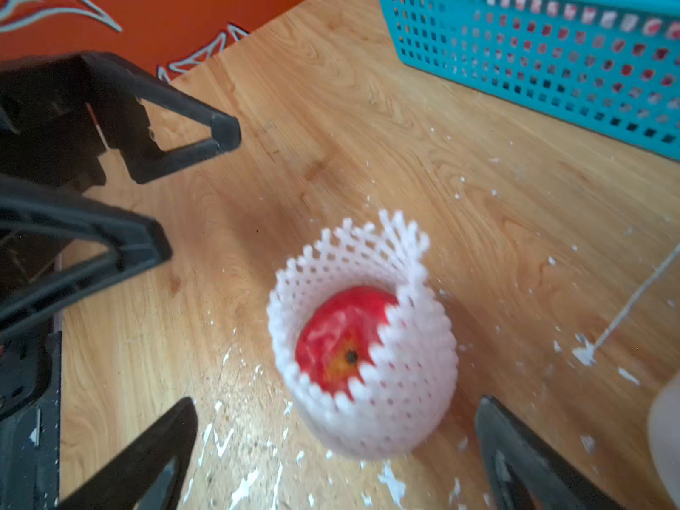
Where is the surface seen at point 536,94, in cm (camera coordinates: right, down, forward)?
(16.8, -12.8, 24.2)

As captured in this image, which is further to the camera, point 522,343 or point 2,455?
point 2,455

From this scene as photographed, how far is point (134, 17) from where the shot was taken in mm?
418

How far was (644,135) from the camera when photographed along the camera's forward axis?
21.0 cm

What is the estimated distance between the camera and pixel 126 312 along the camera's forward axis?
0.866ft

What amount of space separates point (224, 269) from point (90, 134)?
0.448ft

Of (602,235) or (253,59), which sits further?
(253,59)

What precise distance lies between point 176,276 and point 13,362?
0.16 metres

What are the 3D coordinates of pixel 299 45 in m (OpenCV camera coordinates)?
(-0.058, -0.282, 0.405)

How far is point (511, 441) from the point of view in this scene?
7.9 cm

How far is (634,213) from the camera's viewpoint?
20.2 cm

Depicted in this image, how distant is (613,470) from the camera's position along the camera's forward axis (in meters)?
0.15

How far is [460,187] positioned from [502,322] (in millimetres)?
109

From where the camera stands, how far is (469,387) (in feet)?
0.59

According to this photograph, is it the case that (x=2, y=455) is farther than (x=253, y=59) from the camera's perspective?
No

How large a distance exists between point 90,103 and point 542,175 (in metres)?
0.31

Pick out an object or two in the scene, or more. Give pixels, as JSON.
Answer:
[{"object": "red apple", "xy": [344, 336]}]

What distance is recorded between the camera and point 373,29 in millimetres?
380
